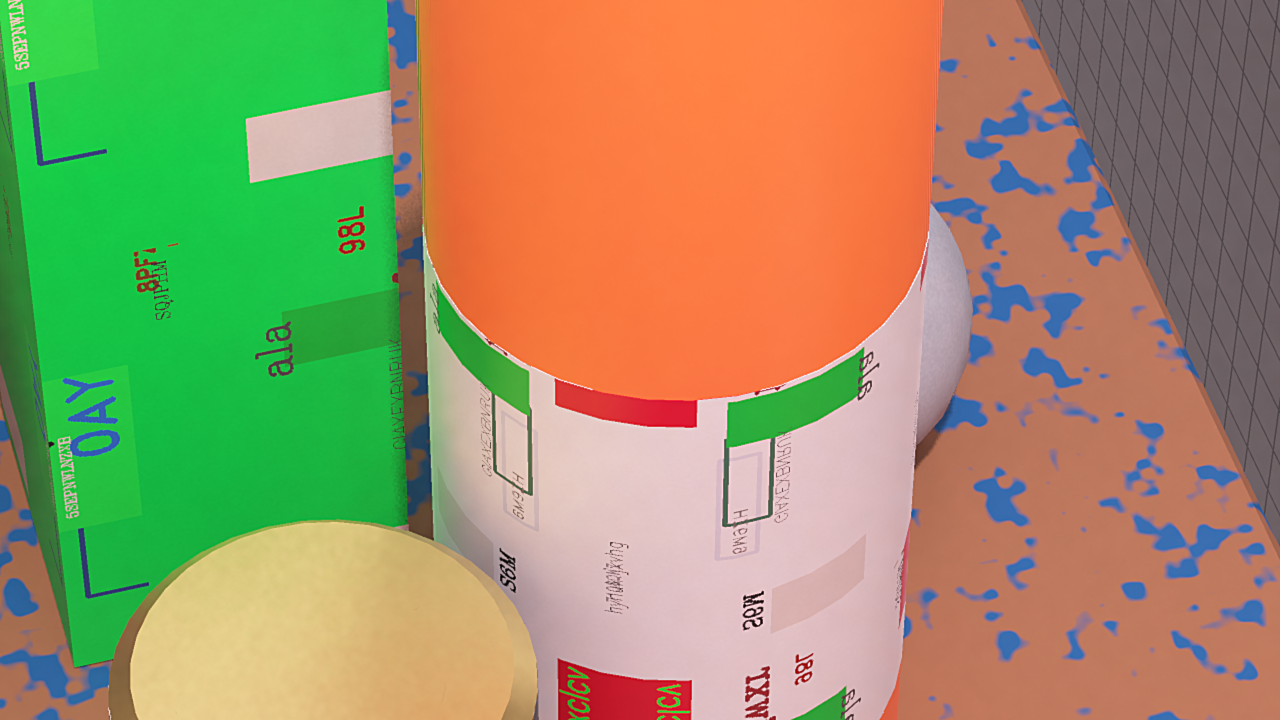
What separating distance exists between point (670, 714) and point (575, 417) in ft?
0.256

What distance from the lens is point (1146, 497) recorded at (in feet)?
3.588

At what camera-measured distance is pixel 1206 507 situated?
3.582 ft

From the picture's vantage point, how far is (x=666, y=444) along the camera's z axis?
0.910 m

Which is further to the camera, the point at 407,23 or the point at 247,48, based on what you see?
the point at 407,23

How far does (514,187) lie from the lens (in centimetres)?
87.8

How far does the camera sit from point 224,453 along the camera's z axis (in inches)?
40.47

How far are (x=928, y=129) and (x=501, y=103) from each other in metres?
0.078

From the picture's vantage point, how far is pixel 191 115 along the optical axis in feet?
3.150

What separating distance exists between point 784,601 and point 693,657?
19mm

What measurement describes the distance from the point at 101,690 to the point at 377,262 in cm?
11.6

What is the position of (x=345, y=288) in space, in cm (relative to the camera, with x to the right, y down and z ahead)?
(-5.5, -1.3, 100.4)

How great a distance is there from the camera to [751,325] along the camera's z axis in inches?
35.08

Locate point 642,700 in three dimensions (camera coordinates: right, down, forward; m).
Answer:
(0.000, 0.061, 0.962)

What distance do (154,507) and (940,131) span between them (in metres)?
0.220

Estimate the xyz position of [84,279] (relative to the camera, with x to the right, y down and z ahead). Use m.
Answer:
(-0.102, -0.015, 0.983)

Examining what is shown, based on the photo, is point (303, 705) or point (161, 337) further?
point (161, 337)

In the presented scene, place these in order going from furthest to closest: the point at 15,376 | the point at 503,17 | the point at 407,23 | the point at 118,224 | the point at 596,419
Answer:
1. the point at 407,23
2. the point at 15,376
3. the point at 118,224
4. the point at 596,419
5. the point at 503,17

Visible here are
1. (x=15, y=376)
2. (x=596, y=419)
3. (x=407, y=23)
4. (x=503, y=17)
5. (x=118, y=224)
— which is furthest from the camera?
(x=407, y=23)

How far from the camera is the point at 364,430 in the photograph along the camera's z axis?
1.035m

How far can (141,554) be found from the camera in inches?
41.03

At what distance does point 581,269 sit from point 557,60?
0.153 feet

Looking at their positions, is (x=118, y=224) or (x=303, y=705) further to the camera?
(x=118, y=224)
